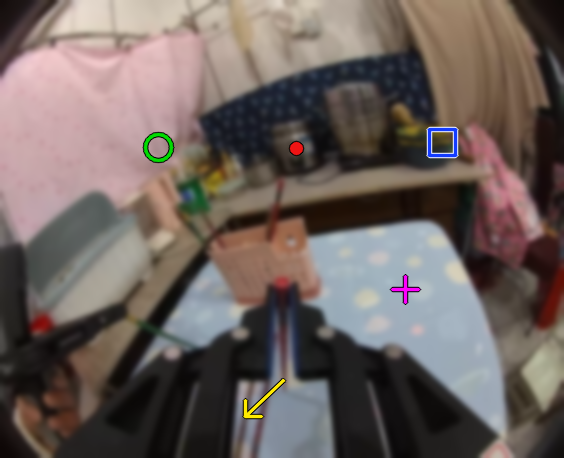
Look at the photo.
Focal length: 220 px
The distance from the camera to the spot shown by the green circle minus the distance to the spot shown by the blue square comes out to fifteen inches.
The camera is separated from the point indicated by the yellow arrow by nine inches.
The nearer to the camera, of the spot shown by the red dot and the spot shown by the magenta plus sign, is the spot shown by the magenta plus sign.
